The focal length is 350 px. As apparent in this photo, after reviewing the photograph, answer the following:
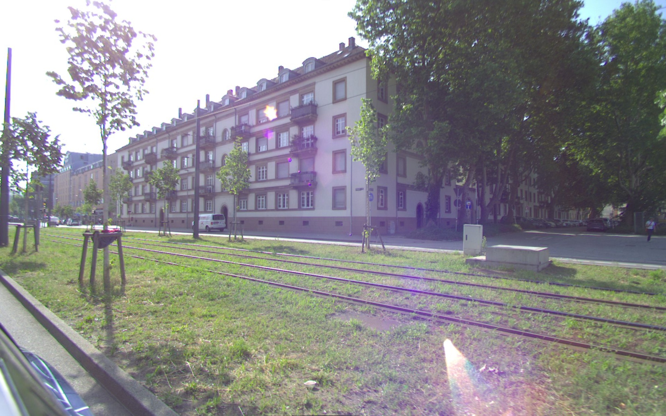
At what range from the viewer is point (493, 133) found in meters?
23.3

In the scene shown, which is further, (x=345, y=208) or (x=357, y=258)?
(x=345, y=208)

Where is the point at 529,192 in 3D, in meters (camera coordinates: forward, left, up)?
(71.42, -41.51, 2.96)

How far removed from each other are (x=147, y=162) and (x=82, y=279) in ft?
187

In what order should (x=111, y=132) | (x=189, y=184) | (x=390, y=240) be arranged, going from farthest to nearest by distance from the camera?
(x=189, y=184) > (x=390, y=240) > (x=111, y=132)

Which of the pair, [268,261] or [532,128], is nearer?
[268,261]

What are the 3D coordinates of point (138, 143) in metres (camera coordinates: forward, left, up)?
(62.07, 34.02, 11.05)

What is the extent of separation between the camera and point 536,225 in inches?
1772

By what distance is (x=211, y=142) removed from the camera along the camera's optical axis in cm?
4521

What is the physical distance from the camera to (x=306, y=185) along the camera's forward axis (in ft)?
106

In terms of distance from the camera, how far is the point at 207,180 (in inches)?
1837

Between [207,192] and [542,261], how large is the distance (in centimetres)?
4373

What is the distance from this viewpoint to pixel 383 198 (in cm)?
3119

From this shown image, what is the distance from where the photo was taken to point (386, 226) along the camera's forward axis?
30845 mm

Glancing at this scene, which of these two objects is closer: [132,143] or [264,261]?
[264,261]

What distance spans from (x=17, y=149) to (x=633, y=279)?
70.0 ft

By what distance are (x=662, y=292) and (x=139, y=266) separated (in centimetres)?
1310

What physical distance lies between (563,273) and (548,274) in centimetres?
52

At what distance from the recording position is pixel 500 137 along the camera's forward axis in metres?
24.5

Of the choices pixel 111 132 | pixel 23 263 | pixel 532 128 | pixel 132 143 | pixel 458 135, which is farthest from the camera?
pixel 132 143

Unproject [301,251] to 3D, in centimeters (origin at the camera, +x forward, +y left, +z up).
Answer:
(1566, 119, -195)

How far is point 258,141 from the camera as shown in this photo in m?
39.2

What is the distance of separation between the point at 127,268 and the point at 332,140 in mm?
23263
